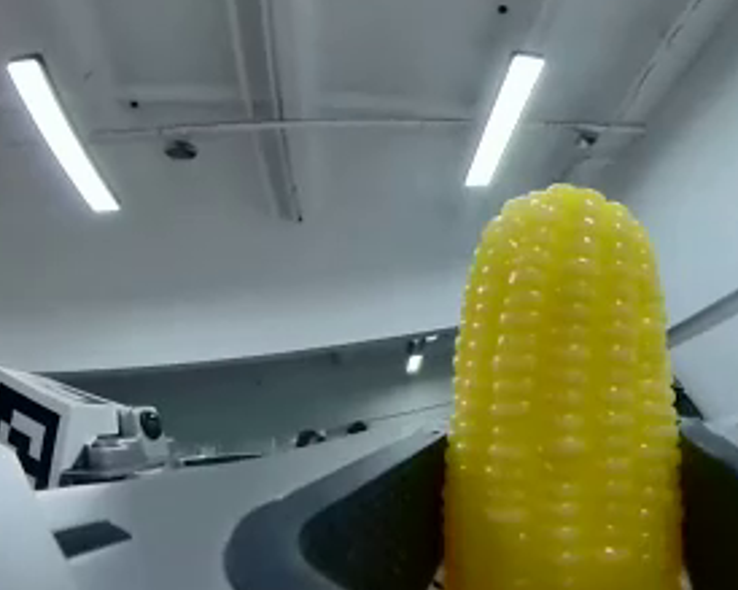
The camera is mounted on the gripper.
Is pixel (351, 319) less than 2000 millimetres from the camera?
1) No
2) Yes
1
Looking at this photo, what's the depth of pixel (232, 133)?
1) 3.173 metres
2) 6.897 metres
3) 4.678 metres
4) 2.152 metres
1
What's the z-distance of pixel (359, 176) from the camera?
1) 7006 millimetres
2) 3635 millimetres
2
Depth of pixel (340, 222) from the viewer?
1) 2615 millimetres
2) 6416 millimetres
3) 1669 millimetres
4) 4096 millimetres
4
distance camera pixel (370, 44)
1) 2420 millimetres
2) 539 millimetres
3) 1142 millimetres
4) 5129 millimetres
1
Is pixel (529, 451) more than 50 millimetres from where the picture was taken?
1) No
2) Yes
2
